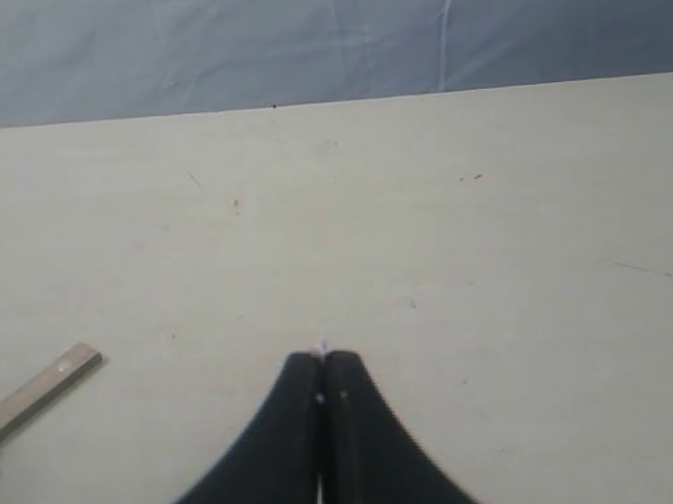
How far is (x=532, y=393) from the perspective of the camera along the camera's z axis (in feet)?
1.14

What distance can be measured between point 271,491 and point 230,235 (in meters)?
0.42

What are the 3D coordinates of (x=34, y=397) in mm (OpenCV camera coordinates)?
(-169, 81, 364)

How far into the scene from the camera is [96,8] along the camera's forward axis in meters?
0.74

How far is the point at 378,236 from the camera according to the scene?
47.2 centimetres

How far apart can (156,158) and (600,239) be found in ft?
1.28

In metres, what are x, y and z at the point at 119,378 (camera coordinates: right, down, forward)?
(-0.126, 0.073, 0.376)

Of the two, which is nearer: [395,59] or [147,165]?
[147,165]

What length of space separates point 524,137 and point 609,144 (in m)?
0.07

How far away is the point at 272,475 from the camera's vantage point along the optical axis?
77 millimetres

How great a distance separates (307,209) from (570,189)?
0.677ft

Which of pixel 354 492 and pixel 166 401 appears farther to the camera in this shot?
pixel 166 401

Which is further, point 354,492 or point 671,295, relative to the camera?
point 671,295

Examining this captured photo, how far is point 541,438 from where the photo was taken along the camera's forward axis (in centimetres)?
32.5

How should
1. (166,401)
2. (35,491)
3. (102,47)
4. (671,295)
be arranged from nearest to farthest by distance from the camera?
(35,491), (166,401), (671,295), (102,47)

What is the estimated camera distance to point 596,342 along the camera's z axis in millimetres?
374

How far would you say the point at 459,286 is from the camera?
42.2 centimetres

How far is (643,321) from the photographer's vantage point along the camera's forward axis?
38.6 cm

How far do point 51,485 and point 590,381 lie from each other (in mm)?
280

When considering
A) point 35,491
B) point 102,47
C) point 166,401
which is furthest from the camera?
point 102,47

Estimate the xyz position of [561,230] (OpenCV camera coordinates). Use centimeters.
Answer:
(16.1, -1.6, 46.5)

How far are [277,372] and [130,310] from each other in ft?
0.39

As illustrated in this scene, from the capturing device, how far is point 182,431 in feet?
1.12
